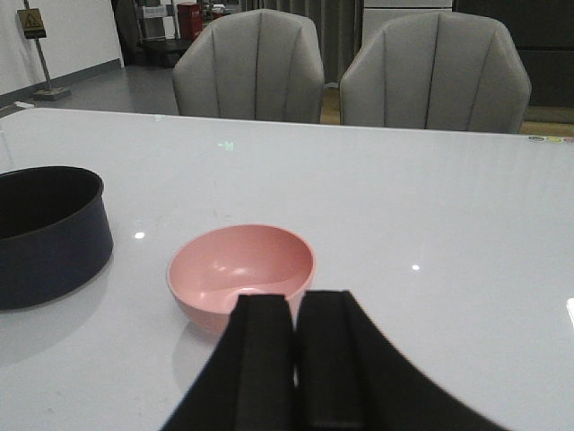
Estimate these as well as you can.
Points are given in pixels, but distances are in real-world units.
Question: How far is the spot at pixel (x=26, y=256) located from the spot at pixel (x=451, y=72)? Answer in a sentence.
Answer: The segment joining the spot at pixel (x=26, y=256) and the spot at pixel (x=451, y=72) has a length of 1.111 metres.

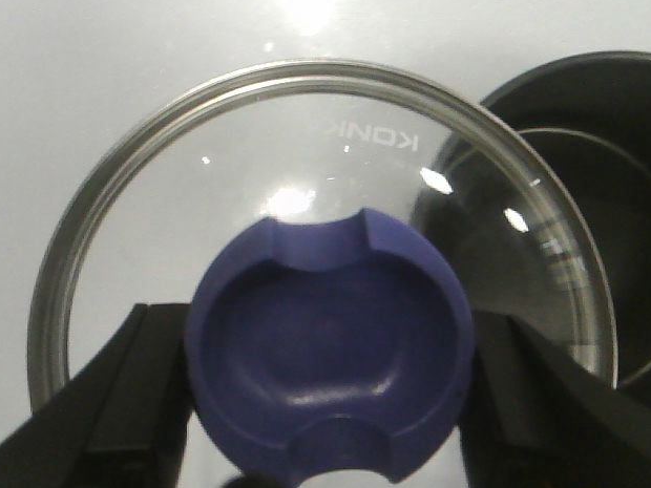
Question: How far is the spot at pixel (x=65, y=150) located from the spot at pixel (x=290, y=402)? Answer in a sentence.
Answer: The segment joining the spot at pixel (x=65, y=150) and the spot at pixel (x=290, y=402) has a length of 0.273 metres.

